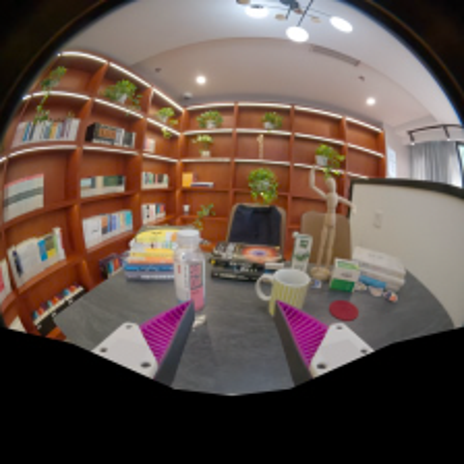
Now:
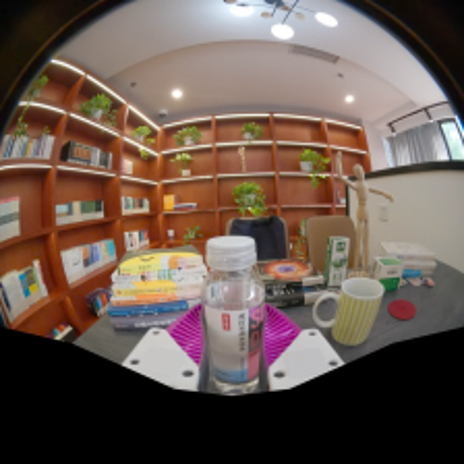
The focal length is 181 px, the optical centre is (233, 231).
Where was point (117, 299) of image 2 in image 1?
[132, 259]
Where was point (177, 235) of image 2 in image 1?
[191, 210]
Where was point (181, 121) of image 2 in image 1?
[204, 104]
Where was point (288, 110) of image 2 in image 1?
[310, 104]
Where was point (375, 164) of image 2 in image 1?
[391, 169]
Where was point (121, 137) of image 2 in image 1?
[144, 118]
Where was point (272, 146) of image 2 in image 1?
[290, 137]
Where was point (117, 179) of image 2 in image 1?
[139, 156]
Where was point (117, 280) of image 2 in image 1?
[133, 246]
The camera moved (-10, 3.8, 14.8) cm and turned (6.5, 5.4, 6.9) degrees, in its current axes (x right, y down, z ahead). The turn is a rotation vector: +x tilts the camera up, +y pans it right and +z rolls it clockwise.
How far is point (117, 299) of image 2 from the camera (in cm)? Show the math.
In image 1: (132, 259)
Lens distortion: too large to triangulate
Depth ≈ 29.7 cm
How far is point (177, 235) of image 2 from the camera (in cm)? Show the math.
In image 1: (191, 210)
Lens distortion: small
Without the rotation = (191, 210) rotated by (-6.5, -5.4, -6.9) degrees = (172, 237)
Shift in x = 172 − 177 = -5 px, too small to triangulate
Depth ≈ 270.5 cm
